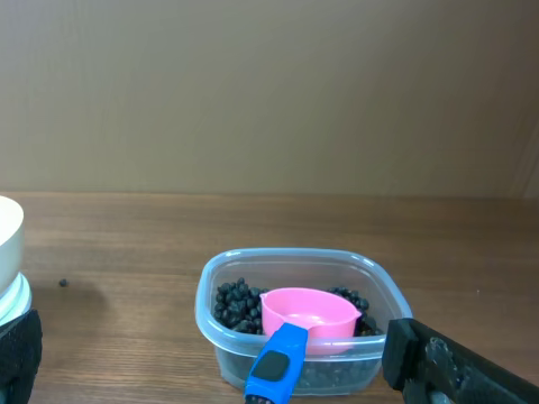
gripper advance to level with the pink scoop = 17 cm
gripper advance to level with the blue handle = 7 cm
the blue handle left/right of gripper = right
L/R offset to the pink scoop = 8 cm to the right
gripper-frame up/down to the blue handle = 9 cm down
